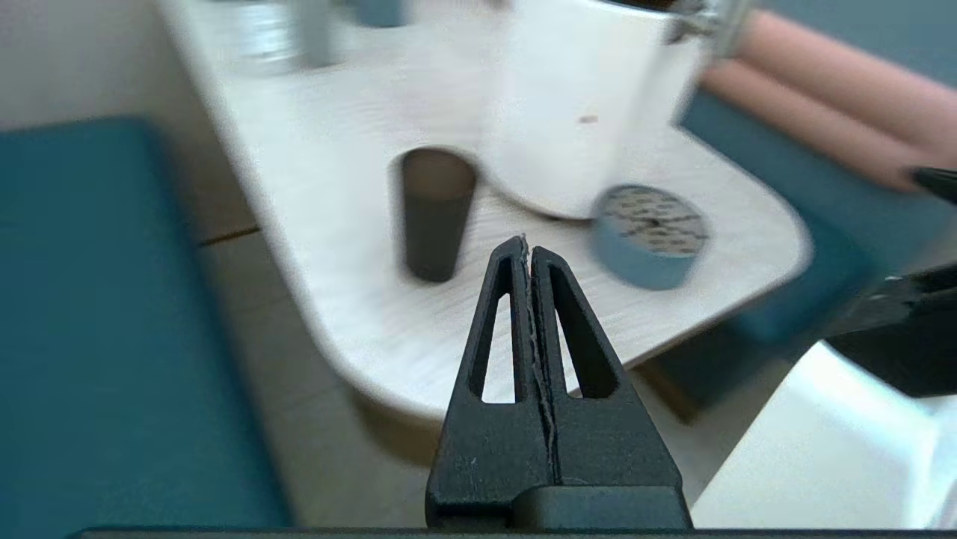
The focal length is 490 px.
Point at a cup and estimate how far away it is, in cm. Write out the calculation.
Position in the image: (437, 173)
Opposite edges: (412, 273), (444, 149)
Span in the image = √((444 - 412)² + (273 - 149)²) = 128 px
Physical span ≈ 12.2 cm
Depth = focal length · physical span / span in the image = 490 · 12.2 / 128 = 46.7 cm
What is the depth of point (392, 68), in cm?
84.0
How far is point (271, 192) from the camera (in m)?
0.564
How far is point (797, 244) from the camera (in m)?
0.651
